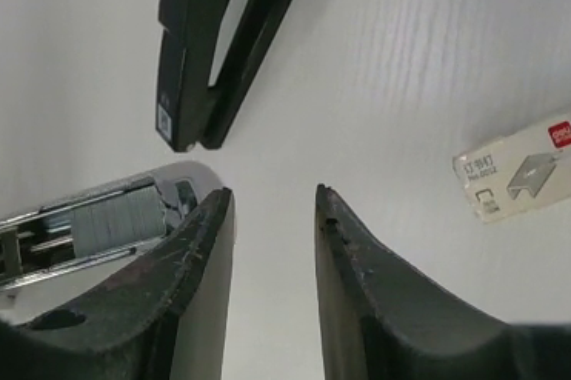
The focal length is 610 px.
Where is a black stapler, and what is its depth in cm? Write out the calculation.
Position in the image: (202, 86)
Edge pixels: (159, 18), (275, 35)
Size in the image = sqrt((275 - 159)**2 + (35 - 18)**2) = 117 px
Physical size ~ 6.4 cm
Depth = focal length * physical size / size in the image = 610 * 6.4 / 117 = 33.4 cm
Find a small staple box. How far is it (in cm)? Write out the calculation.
Position in the image: (564, 156)
Edge pixels: (527, 128), (557, 200)
Size in the image = sqrt((557 - 527)**2 + (200 - 128)**2) = 78 px
Physical size ~ 2.9 cm
Depth = focal length * physical size / size in the image = 610 * 2.9 / 78 = 22.7 cm
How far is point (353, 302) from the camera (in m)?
0.081
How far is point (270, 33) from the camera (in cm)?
33.0
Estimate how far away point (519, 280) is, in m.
0.256
